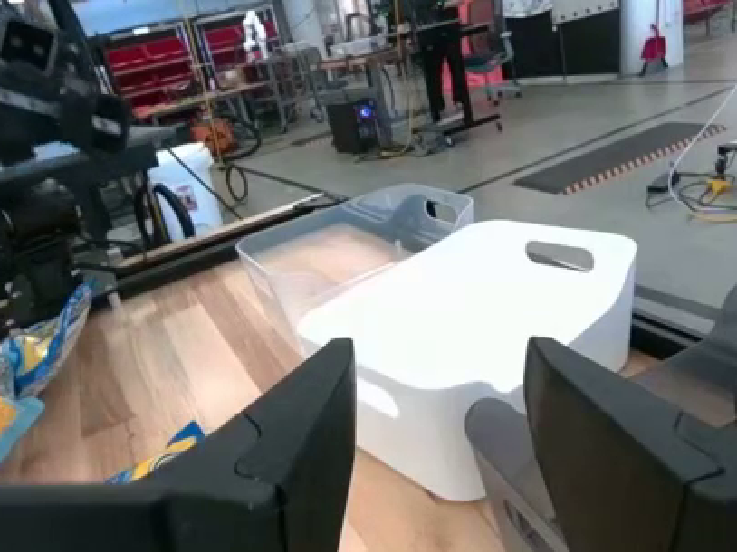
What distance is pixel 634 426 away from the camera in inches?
2.75

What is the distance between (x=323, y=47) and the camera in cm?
470.5

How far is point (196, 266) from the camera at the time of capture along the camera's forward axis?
706 mm

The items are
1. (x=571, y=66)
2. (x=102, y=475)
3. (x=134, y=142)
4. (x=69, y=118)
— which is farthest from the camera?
(x=571, y=66)

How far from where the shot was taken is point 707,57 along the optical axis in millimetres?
4453

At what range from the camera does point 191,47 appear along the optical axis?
447.6cm

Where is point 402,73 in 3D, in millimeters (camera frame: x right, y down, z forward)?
(247, -1447, 4173)

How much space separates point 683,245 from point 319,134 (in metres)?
3.37

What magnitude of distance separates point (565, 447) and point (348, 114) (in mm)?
4334

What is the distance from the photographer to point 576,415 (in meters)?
0.08

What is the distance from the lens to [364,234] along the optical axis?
68.1 cm

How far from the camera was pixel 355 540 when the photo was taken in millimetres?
300

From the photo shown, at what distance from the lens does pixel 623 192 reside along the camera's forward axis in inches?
106.23

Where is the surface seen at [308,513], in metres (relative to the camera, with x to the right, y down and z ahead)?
(-0.007, 0.028, 0.071)

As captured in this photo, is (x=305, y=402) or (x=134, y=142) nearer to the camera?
(x=305, y=402)

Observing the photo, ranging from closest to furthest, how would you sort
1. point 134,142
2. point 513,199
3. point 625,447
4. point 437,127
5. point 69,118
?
point 625,447 → point 69,118 → point 134,142 → point 513,199 → point 437,127

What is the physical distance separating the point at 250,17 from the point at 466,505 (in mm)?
4864

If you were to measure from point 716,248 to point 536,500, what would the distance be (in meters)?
2.24

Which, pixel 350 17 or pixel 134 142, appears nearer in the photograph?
pixel 134 142

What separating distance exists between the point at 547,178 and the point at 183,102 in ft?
9.18

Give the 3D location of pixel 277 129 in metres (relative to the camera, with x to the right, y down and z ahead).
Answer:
(-0.744, -1.213, 4.871)

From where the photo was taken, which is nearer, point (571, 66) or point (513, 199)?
point (513, 199)

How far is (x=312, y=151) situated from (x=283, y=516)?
459.4 cm
